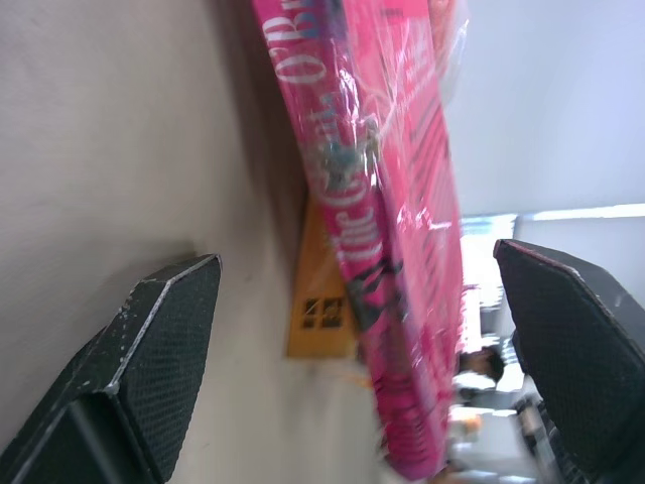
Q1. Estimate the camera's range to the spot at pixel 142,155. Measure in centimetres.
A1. The spot at pixel 142,155 sits about 8.7 centimetres away.

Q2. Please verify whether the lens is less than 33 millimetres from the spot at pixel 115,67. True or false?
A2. False

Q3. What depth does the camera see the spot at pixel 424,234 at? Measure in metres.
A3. It's about 0.138 metres away.

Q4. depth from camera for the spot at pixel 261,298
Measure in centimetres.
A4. Estimated at 13.7 centimetres.

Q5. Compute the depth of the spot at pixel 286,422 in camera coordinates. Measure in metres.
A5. Maybe 0.159 metres.

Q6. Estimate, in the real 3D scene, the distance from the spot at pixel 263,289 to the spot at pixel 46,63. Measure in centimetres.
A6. Approximately 8.9 centimetres.

